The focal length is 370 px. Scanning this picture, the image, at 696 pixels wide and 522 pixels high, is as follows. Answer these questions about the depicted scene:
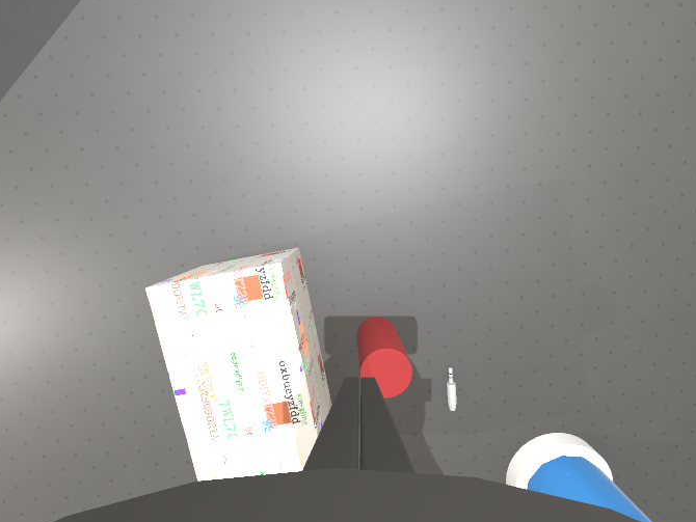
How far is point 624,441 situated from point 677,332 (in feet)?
0.365

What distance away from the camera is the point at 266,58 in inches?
11.37

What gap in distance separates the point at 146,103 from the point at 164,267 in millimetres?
130

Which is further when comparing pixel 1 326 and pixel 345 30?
pixel 1 326

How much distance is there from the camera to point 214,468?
0.237m

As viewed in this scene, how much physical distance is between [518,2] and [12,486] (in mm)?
590

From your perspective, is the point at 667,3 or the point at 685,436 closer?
the point at 667,3

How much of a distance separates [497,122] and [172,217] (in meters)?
0.275

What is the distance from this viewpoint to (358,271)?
31.2 centimetres

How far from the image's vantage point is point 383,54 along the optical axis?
289mm

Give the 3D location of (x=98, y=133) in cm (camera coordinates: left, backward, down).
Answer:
(19.6, -29.6, -10.1)

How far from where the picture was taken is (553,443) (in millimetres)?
321

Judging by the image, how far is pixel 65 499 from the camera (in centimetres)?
33.8

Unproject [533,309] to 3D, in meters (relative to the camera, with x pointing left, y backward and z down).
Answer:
(-0.162, -0.318, 0.042)

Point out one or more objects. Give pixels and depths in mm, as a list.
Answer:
- box (243, 363): 228 mm
- plug (451, 391): 320 mm
- cylinder (383, 356): 245 mm

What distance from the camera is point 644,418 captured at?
1.094 ft

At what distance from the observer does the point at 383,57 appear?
0.949 ft

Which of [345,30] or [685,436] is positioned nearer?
[345,30]
